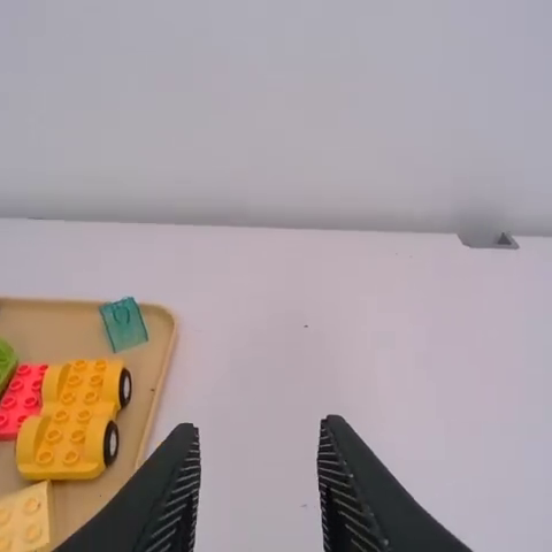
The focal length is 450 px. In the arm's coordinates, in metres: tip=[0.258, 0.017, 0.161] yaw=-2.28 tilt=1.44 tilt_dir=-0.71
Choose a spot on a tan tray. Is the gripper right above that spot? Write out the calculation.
Tan tray: pixel (52, 328)
Going straight down, the gripper lands: below the image
Error right in the image ≈ -0.190 m
Error up in the image ≈ 0.256 m
Image right, in the arm's axes = (cos(yaw), sin(yaw)) = (cos(-2.28), sin(-2.28)) = (-0.651, -0.759)
Image up, in the arm's axes = (-sin(yaw), cos(yaw)) = (0.759, -0.651)
Move = error right · image right + error up · image up = -0.190 · (-0.651, -0.759) + 0.256 · (0.759, -0.651) = (0.318, -0.022) m
Goal = tip + move = (0.258, 0.017) + (0.318, -0.022) = (0.576, -0.005) m
Distance to move = √(0.318² + (-0.022)²) = 0.319 m
Lined up (within 0.02 m)? 0.319 ≥ 0.02, so no
